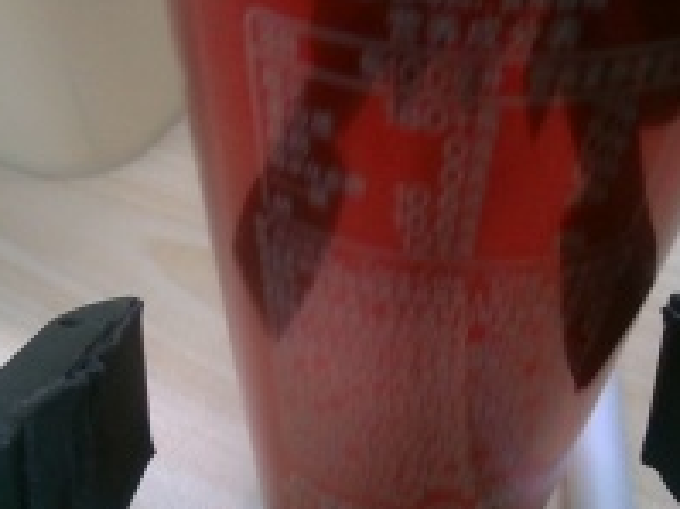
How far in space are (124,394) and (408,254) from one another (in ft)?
0.133

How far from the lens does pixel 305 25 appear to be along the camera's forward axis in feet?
0.203

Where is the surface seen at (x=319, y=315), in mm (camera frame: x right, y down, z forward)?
(-2, 6, 76)

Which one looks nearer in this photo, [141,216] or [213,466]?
[213,466]

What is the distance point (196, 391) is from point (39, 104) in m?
0.092

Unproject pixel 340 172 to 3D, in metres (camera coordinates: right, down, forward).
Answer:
(0.000, -0.008, 0.070)

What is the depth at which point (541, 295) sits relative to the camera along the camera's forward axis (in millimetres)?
79

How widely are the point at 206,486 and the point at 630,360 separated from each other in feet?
0.341

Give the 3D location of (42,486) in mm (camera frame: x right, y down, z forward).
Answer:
(-28, 22, 69)

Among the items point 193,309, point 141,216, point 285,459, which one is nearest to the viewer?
point 285,459

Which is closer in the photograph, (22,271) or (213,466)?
(213,466)

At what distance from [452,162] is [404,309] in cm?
1.4

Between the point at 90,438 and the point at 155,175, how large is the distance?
153 mm

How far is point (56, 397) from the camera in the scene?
7.2 cm

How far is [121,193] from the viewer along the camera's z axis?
21.7 cm

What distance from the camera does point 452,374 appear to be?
3.20 inches

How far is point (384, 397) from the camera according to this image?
0.266ft

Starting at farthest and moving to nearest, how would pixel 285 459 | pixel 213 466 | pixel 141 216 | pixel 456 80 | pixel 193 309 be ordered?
pixel 141 216 > pixel 193 309 > pixel 213 466 > pixel 285 459 > pixel 456 80

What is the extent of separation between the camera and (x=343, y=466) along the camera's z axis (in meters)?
0.099

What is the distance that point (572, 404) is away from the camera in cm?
9.9

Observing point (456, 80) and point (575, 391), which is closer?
point (456, 80)

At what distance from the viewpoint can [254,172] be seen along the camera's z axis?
6.8cm
